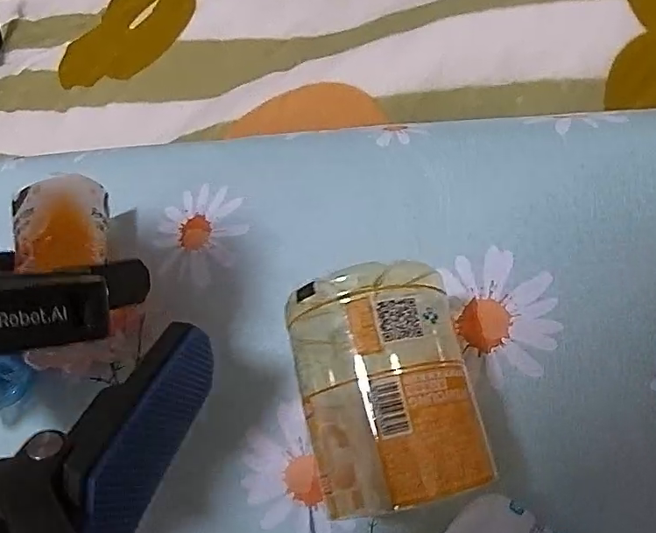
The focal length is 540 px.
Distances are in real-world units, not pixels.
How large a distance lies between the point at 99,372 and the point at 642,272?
0.267 metres

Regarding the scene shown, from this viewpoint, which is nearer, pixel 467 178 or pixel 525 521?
pixel 525 521

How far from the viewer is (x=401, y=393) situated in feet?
0.524

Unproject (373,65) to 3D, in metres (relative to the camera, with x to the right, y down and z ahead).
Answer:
(0.034, -0.164, 0.417)

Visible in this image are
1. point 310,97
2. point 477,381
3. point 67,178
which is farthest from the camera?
point 310,97

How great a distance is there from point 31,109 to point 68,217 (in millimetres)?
558

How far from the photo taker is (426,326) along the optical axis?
0.171 meters

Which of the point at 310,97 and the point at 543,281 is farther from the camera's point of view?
the point at 310,97

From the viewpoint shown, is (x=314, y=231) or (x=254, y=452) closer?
(x=254, y=452)

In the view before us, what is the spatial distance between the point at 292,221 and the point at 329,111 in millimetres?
193

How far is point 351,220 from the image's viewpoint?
0.817 feet

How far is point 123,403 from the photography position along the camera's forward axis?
0.304 feet

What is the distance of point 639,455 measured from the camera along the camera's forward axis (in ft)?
0.582

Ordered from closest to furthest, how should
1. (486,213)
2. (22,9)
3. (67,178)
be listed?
(486,213) → (67,178) → (22,9)

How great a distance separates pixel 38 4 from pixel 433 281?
0.951m

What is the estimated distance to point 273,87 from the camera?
1.539 ft

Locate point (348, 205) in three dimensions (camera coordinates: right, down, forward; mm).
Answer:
(9, -29, 252)

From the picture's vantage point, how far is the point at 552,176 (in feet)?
0.739

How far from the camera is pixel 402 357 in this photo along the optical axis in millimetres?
164

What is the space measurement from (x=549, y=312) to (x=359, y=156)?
117 mm

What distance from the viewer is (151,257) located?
278 millimetres

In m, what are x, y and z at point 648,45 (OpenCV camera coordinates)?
(0.228, -0.155, 0.313)

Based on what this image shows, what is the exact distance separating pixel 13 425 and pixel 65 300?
174mm
